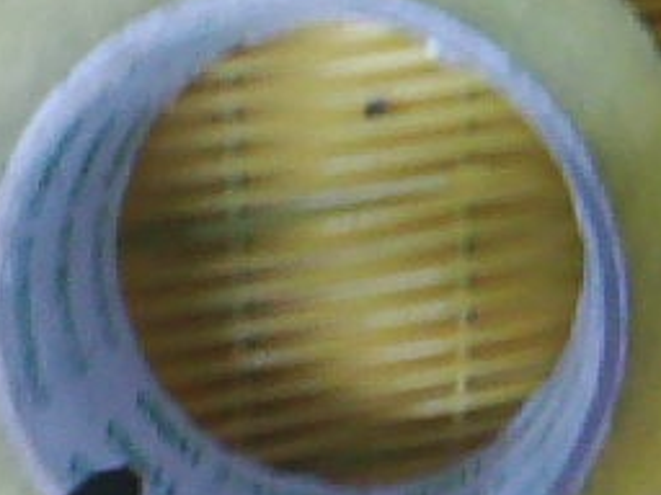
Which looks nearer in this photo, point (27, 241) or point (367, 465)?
point (27, 241)

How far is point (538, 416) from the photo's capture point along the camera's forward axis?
19.6cm

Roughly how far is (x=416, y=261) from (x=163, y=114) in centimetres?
4.9

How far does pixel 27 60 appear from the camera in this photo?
0.539 ft

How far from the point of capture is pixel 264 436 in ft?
0.723

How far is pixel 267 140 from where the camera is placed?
0.216 metres

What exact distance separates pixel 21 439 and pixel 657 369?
8.2 cm

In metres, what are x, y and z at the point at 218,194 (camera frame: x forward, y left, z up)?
(0.218, 0.019, 0.009)

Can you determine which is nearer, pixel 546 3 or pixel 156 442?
pixel 546 3

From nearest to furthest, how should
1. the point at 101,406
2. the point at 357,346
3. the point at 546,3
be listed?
the point at 546,3 < the point at 101,406 < the point at 357,346

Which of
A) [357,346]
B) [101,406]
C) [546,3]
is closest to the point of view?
[546,3]

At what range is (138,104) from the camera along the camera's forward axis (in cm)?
19.0

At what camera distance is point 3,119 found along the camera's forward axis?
0.166 m

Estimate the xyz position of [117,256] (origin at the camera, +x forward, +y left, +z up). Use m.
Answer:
(0.219, 0.035, -0.001)

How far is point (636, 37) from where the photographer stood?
0.508ft

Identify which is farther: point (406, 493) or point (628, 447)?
point (406, 493)

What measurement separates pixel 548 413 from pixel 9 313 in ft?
0.257

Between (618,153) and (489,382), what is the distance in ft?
0.228

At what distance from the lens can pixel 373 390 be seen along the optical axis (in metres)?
0.218

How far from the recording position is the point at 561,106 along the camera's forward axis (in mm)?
157

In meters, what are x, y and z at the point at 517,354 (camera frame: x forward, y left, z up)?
(0.214, -0.032, -0.018)

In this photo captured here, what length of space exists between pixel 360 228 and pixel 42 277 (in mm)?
55

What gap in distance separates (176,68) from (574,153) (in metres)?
0.061
